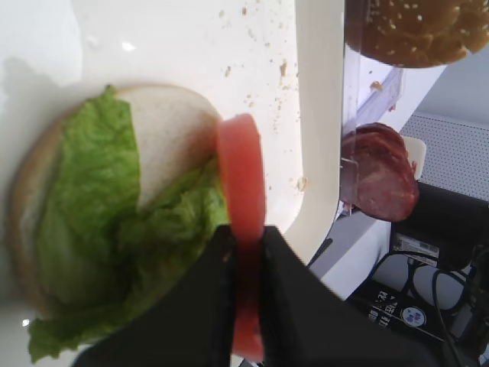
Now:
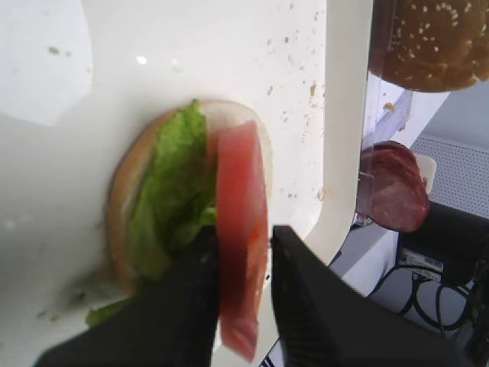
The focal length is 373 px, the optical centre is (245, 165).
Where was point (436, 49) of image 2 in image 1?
[420, 18]
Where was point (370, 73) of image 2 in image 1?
[347, 49]
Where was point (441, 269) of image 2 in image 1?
[437, 254]
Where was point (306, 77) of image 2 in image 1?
[274, 55]
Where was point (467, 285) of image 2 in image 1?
[464, 270]
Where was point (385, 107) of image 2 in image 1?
[372, 86]
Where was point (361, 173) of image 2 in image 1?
[343, 159]
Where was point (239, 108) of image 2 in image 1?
[182, 94]
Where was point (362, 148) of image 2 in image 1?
[343, 133]
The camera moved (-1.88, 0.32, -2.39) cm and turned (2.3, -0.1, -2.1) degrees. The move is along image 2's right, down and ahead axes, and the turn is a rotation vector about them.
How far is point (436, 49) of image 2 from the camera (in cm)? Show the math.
In image 1: (420, 18)
Lens distortion: small
With the camera's turn undone = (420, 18) rotated by (-2.3, 0.1, 2.1) degrees = (423, 41)
Shift in x = 423 - 436 = -13 px
Pixels from centre = 423 - 245 = 178 px
Depth = (focal length · move right - pixels from centre · move ahead) / shift = (373 · (-1.88) - 178 · (-2.39)) / (-13) = (-701.24 - (-425.42)) / (-13) = -275.82 / (-13) = 21.2 cm
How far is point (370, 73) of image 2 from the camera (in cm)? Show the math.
In image 1: (347, 49)
Lens distortion: small
With the camera's turn undone = (347, 49) rotated by (-2.3, 0.1, 2.1) degrees = (350, 69)
Shift in x = 350 - 370 = -20 px
Pixels from centre = 350 - 245 = 105 px
Depth = (focal length · move right - pixels from centre · move ahead) / shift = (373 · (-1.88) - 105 · (-2.39)) / (-20) = (-701.24 - (-250.95)) / (-20) = -450.29 / (-20) = 22.5 cm
